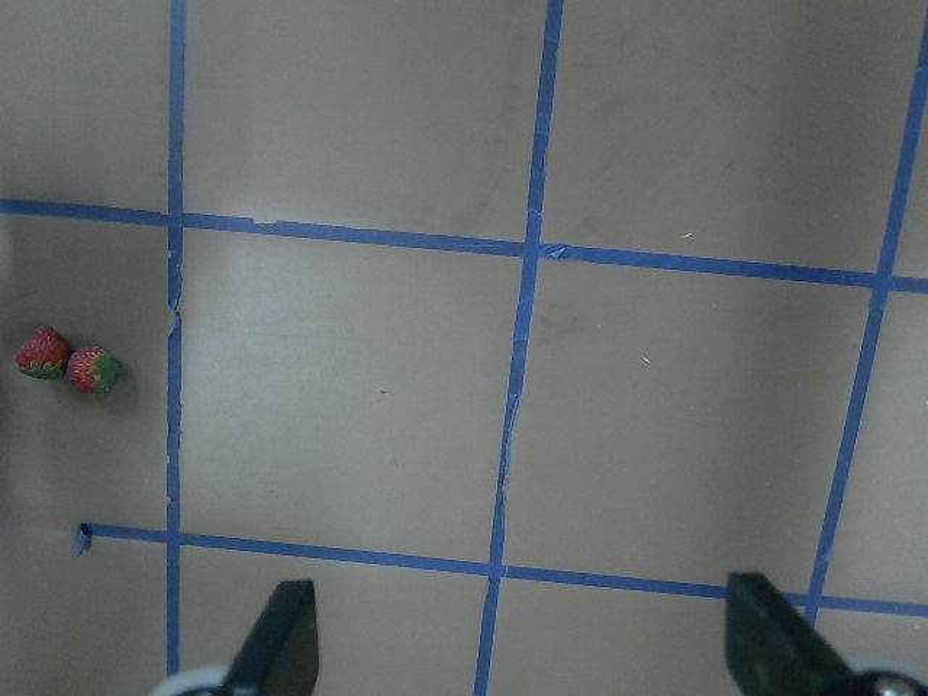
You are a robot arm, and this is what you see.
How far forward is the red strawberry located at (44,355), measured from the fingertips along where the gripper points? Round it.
30 cm
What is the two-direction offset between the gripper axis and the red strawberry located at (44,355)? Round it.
left by 30 cm / up by 2 cm
